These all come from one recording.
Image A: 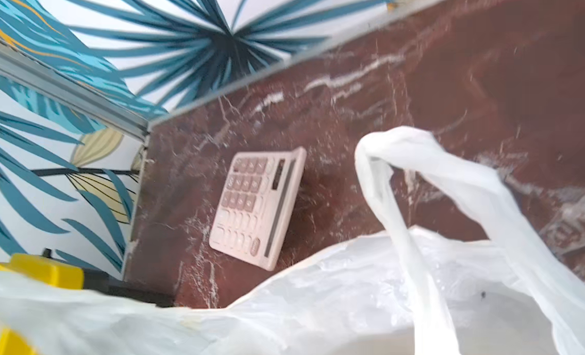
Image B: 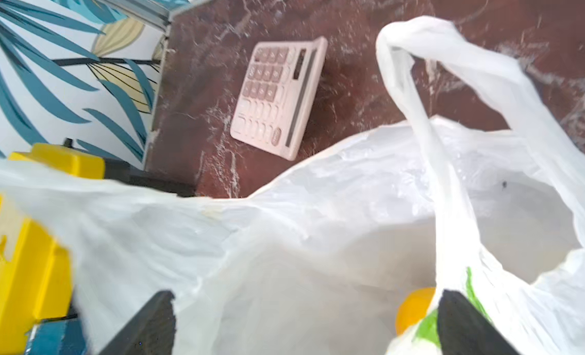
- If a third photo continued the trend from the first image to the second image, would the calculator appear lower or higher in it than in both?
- higher
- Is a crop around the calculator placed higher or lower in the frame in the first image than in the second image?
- lower
